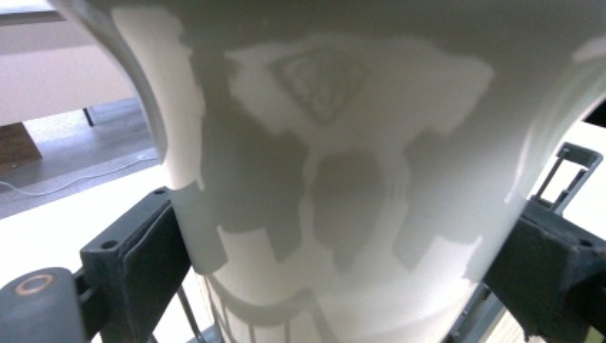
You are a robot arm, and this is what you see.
depth reading for the surface at [65, 99]:
1.25 m
estimated 3D distance, the surface at [67, 122] to the surface at [538, 255]:
2.40 m
farther one between the surface at [538, 255] and the surface at [72, 86]:
The surface at [72, 86]
distance the surface at [35, 179] to the surface at [65, 99]:
0.46 m
closest to lens, the surface at [67, 122] or the surface at [83, 63]:
The surface at [83, 63]
the surface at [66, 162] depth from viewpoint:
1.54 m
the surface at [35, 179] camera distance:
1.42 m
